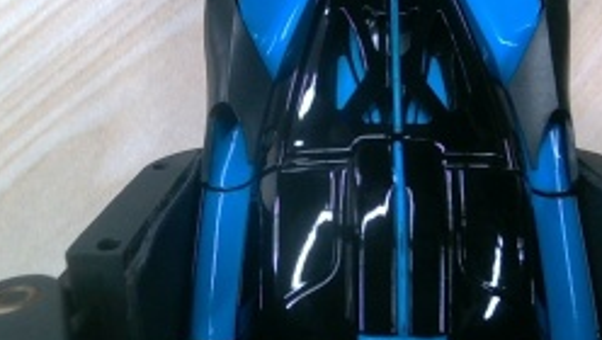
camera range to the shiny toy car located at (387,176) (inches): 3.1
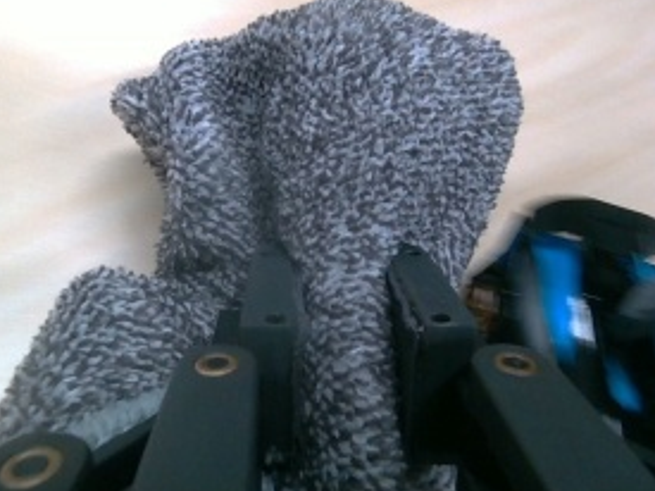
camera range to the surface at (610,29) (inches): 9.6
